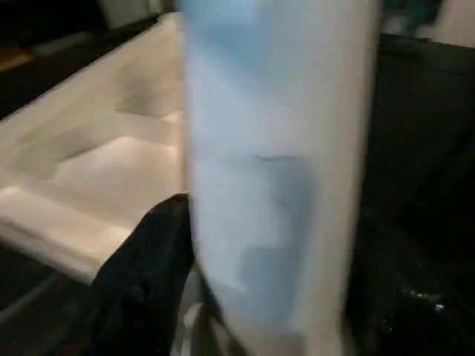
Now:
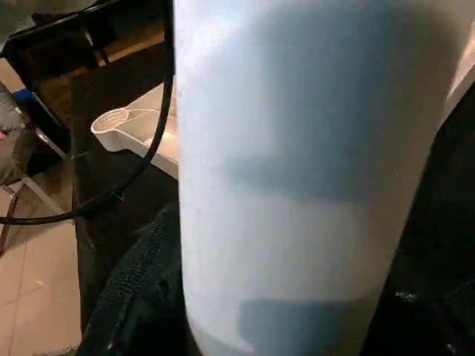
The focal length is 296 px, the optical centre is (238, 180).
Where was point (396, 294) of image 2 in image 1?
on the gripper
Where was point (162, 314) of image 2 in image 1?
on the gripper
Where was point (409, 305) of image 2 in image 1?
on the gripper
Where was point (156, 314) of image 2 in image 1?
on the gripper
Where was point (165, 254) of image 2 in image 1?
on the gripper
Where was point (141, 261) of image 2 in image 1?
on the gripper
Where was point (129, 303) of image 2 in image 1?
on the gripper
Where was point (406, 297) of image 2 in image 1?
on the gripper
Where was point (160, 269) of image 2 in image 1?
on the gripper
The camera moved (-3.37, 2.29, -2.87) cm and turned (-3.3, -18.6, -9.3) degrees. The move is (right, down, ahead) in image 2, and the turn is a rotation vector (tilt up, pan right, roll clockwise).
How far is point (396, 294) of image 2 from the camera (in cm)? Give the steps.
Match in image 1: it moves with the camera, so can't triangulate
Depth ≈ 6.2 cm
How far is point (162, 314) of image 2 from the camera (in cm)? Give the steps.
Match in image 1: it moves with the camera, so can't triangulate
Depth ≈ 6.4 cm
